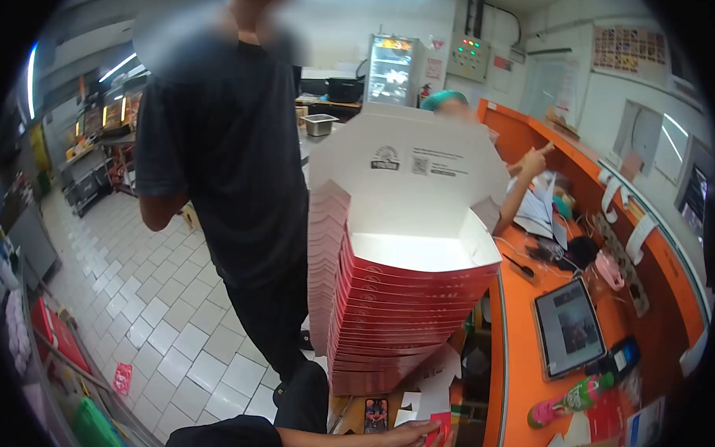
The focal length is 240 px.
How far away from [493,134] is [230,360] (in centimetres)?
189.6

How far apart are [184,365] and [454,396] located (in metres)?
1.350

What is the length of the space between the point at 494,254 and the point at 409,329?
0.153m

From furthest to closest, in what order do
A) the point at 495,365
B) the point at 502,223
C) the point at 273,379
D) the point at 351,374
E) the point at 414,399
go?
the point at 273,379 → the point at 502,223 → the point at 351,374 → the point at 414,399 → the point at 495,365

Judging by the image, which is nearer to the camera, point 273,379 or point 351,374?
point 351,374

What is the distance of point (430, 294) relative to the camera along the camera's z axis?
0.258 meters

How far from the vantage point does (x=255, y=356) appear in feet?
3.355

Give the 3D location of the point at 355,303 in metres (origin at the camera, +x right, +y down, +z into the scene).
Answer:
(-0.002, 0.093, 0.270)

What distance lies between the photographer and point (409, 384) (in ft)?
1.865

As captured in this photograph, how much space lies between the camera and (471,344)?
1.024 metres

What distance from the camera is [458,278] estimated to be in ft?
0.796

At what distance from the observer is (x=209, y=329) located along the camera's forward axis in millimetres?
1062

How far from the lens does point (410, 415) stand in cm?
48.4

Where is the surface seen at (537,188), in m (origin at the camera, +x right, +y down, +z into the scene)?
(1.010, -0.204, 1.070)

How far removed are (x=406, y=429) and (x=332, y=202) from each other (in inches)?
16.53

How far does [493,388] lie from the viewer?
38.9 cm

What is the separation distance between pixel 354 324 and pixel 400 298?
77 millimetres

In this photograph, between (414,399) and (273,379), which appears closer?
(414,399)

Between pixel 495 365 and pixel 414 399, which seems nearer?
pixel 495 365

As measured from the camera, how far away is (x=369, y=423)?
536 mm

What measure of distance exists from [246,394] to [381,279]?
3.683ft

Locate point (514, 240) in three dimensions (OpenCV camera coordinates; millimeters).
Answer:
(563, 55, 730)

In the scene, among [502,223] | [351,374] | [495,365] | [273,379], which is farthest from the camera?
[273,379]
